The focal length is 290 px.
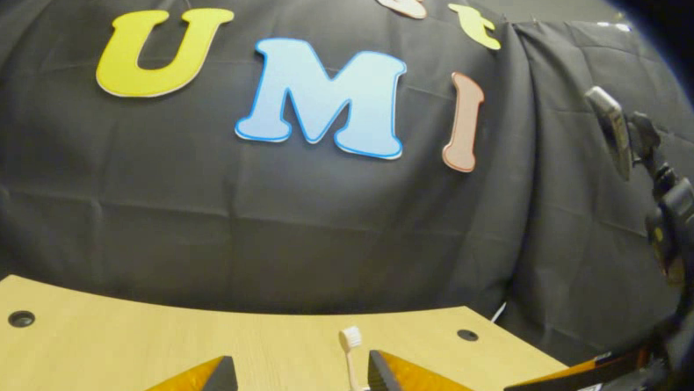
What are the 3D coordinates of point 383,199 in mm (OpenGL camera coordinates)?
(87, -8, -667)

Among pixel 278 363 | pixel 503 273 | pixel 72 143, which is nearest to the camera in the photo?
pixel 278 363

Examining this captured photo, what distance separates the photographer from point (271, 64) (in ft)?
1.860

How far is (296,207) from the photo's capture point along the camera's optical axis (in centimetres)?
58.5

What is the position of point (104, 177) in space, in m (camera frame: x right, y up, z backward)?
(-0.492, 0.064, -0.423)

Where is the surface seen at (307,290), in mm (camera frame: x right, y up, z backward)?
(-84, -240, -591)

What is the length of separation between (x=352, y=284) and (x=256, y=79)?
1.902 ft

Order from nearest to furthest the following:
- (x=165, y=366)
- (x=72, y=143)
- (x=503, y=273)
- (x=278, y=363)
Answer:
(x=165, y=366) → (x=278, y=363) → (x=72, y=143) → (x=503, y=273)

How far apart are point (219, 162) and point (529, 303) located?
1.009 m

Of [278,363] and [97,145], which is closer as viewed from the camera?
[278,363]

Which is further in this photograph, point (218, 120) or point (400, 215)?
point (400, 215)

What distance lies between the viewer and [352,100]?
0.638 metres

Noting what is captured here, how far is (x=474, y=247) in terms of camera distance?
793mm

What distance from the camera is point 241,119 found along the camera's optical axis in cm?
54.3

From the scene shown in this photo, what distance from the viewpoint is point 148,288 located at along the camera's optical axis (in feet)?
1.483

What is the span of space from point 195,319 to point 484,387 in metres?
0.540

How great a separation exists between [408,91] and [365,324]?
0.659 metres

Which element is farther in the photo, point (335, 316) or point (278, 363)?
point (335, 316)

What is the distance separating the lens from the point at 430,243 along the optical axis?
72.0 centimetres

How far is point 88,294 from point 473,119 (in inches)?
43.01

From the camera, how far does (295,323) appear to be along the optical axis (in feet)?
1.583

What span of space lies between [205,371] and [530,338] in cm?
97.9

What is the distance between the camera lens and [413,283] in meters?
0.703
